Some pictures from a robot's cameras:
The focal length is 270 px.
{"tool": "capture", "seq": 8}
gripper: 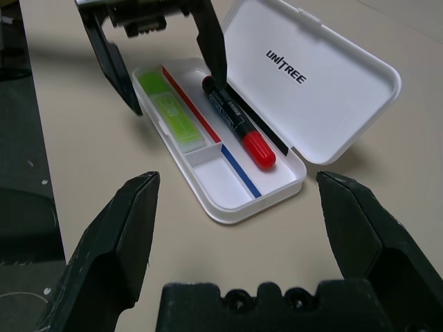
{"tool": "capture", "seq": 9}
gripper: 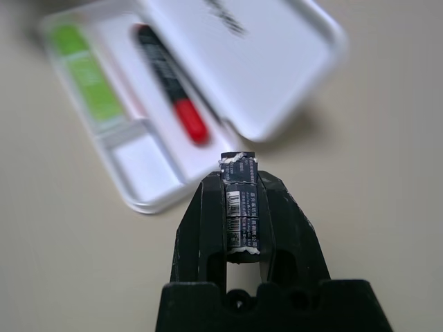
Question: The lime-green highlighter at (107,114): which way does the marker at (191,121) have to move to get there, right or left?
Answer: Left

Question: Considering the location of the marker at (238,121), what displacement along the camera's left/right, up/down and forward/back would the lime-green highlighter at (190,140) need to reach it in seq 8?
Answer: 4.1 centimeters right, then 1.8 centimeters up, then 1.4 centimeters forward

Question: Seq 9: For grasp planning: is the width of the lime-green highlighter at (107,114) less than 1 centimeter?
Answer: No

